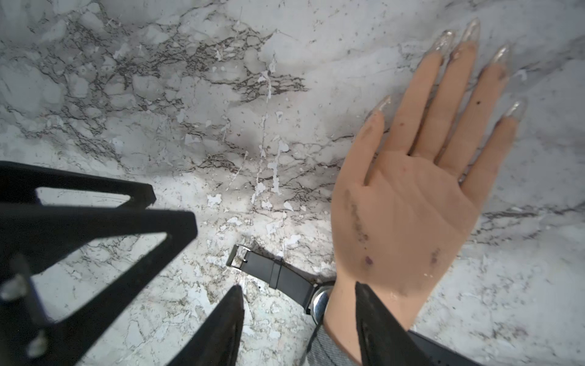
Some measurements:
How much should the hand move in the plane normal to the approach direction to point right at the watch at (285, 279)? left 0.9 centimeters, down 6.3 centimeters
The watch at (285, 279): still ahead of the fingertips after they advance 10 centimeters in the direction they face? no
